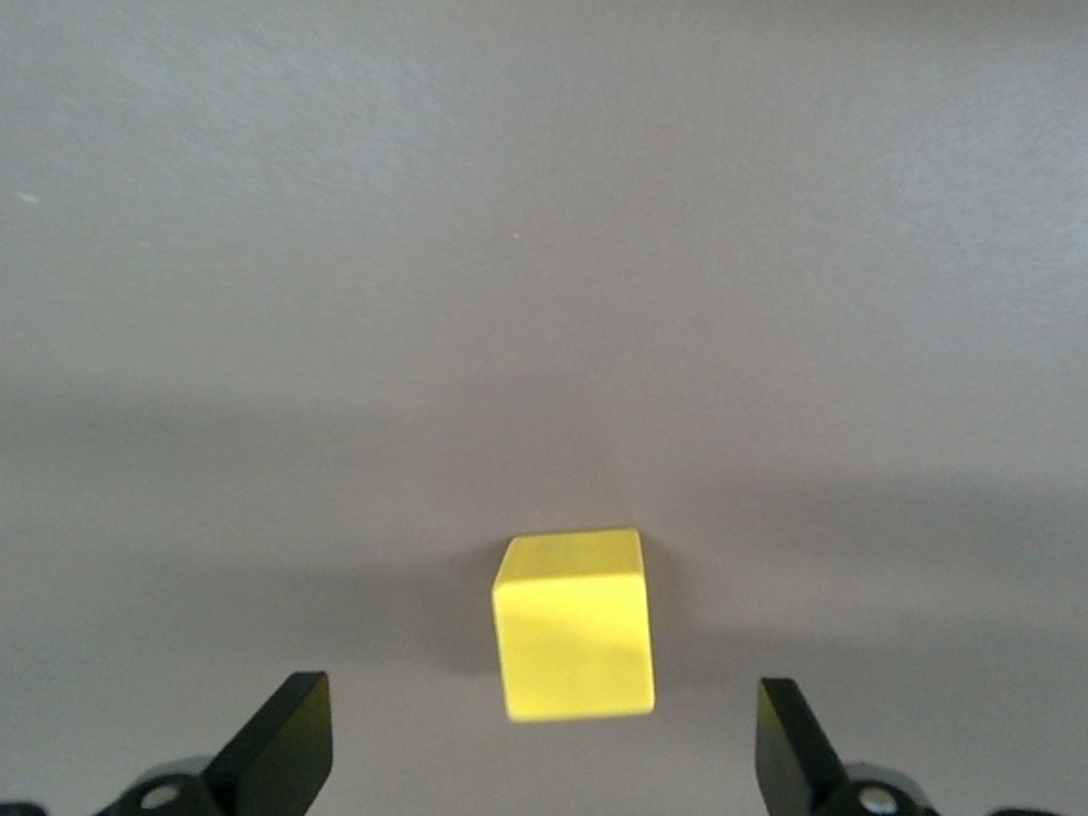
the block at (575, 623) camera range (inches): 9.5
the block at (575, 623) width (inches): 2.0
